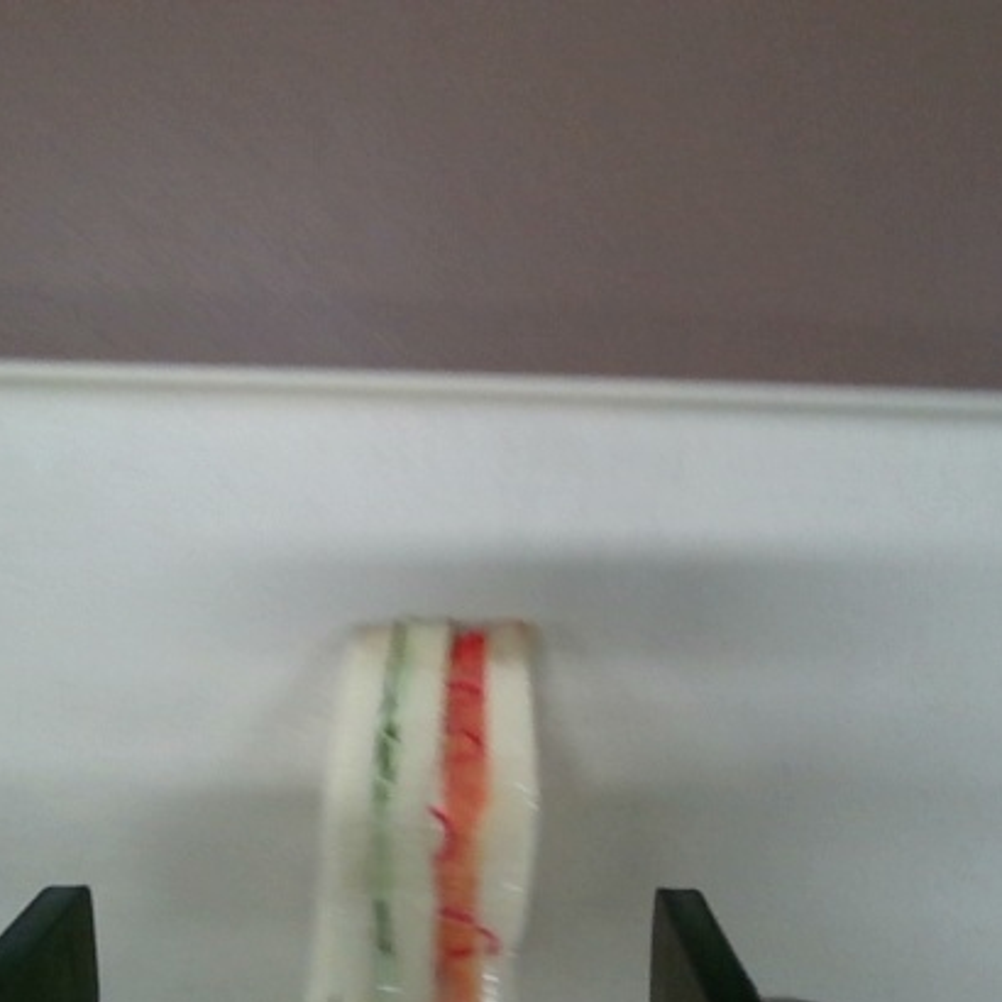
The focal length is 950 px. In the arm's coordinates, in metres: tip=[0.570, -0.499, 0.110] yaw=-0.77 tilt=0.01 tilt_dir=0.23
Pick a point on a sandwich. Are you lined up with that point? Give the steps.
Sandwich: pixel (433, 905)
Where the gripper would land: (397, 779)
Gap right in the picture ≈ 0.009 m
Gap up in the picture ≈ -0.028 m
Picture right, in the arm's axes = (cos(yaw), sin(yaw)) = (cos(-0.77), sin(-0.77)) = (0.718, -0.696)
Picture up, in the arm's axes = (-sin(yaw), cos(yaw)) = (0.696, 0.718)
Move = gap right × picture right + gap up × picture up = 0.009 × (0.718, -0.696) + (-0.028) × (0.696, 0.718) = (-0.013, -0.026) m
Target = tip + move = (0.570, -0.499) + (-0.013, -0.026) = (0.557, -0.525) m
Length of the move = √((-0.013)² + (-0.026)²) = 0.029 m
Lined up (within 0.02 m)? 0.029 ≥ 0.02, so no
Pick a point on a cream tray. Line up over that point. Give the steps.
Cream tray: pixel (79, 639)
Where the gripper would land: (397, 779)
Gap right in the picture ≈ -0.090 m
Gap up in the picture ≈ 0.027 m
Picture right, in the arm's axes = (cos(yaw), sin(yaw)) = (cos(-0.77), sin(-0.77)) = (0.718, -0.696)
Picture up, in the arm's axes = (-sin(yaw), cos(yaw)) = (0.696, 0.718)
Move = gap right × picture right + gap up × picture up = -0.090 × (0.718, -0.696) + 0.027 × (0.696, 0.718) = (-0.046, 0.082) m
Target = tip + move = (0.570, -0.499) + (-0.046, 0.082) = (0.524, -0.417) m
Length of the move = √((-0.046)² + 0.082²) = 0.094 m
Lined up to begin with (within 0.02 m)? 0.094 ≥ 0.02, so no
